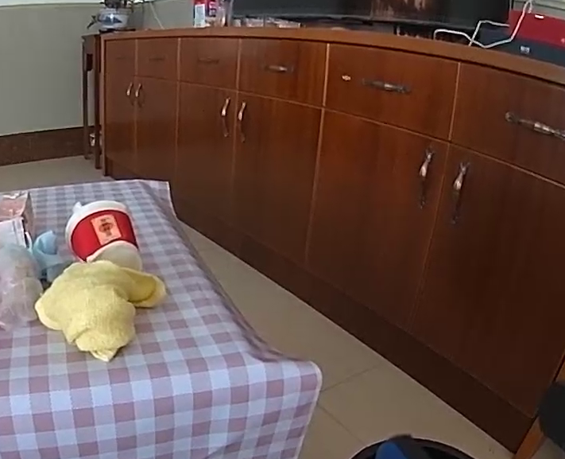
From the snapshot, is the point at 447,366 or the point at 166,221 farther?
the point at 447,366

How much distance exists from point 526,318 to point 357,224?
48.3cm

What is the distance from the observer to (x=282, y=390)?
36.2cm

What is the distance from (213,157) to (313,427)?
3.339 ft

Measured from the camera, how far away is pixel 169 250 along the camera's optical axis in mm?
531

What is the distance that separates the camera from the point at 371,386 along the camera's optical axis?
3.564 ft

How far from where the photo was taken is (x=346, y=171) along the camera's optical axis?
121.4 centimetres

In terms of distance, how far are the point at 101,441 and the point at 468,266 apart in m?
0.860

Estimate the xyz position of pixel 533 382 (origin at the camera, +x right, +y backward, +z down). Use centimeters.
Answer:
(53.2, -87.0, 28.1)

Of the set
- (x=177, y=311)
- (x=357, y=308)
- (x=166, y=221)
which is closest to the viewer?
(x=177, y=311)

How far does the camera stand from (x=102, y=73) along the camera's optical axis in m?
2.280

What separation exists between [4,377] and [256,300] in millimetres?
1114

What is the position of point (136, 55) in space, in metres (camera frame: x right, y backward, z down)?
(-0.604, -1.989, -0.786)

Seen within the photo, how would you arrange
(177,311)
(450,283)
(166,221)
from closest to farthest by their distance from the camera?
(177,311), (166,221), (450,283)

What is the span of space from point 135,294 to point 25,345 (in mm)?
106

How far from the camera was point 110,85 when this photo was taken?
7.380 ft

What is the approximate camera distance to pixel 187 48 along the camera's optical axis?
1666 millimetres

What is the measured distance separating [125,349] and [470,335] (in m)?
0.847

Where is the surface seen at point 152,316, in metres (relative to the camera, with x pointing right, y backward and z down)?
(-0.110, -0.398, 0.073)

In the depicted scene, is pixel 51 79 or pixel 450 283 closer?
pixel 450 283

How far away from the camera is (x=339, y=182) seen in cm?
123.7

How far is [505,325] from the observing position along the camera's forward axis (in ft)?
3.015

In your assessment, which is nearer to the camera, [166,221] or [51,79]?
[166,221]
